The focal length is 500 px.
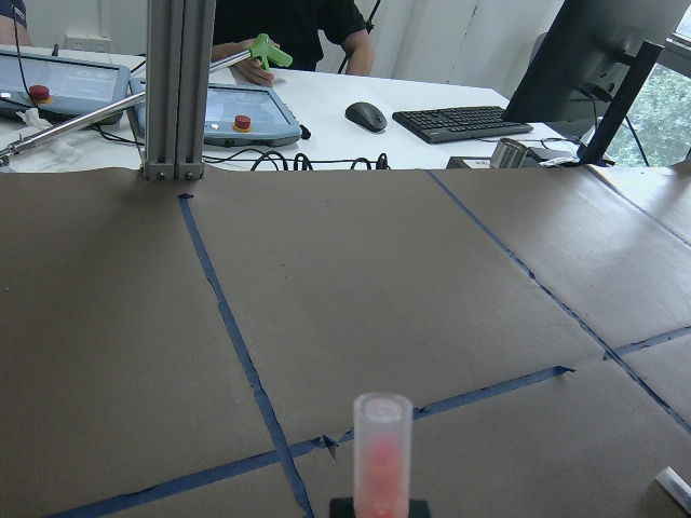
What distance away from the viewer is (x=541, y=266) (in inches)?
26.39

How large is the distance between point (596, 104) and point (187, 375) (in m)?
1.11

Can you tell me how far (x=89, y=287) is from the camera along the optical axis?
1.471 ft

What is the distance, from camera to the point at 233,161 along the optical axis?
88.1 centimetres

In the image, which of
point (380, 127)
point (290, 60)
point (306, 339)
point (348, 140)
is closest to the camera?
point (306, 339)

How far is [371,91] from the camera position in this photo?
136.1cm

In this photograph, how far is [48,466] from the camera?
0.32 m

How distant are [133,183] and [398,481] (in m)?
0.53

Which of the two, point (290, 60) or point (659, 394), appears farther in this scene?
point (290, 60)

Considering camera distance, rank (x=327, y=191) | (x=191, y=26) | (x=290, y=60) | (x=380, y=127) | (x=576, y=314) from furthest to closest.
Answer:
(x=290, y=60)
(x=380, y=127)
(x=327, y=191)
(x=576, y=314)
(x=191, y=26)

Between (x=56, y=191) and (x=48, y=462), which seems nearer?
(x=48, y=462)

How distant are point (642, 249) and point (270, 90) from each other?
791mm

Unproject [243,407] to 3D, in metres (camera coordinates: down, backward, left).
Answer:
(0.114, -0.393, 0.080)

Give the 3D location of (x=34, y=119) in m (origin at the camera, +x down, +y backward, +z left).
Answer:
(-0.225, -0.788, 0.492)

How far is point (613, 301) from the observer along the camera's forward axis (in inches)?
25.40

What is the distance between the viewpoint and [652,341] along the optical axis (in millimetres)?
599

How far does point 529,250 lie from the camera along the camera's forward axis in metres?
0.69

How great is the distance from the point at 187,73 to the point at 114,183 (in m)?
0.15

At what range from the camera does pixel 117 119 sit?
34.54 inches

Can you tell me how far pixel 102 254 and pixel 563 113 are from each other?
990 millimetres

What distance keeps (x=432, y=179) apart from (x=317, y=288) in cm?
35.4

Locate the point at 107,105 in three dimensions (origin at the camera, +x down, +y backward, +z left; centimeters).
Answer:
(-26.4, -84.6, 40.2)
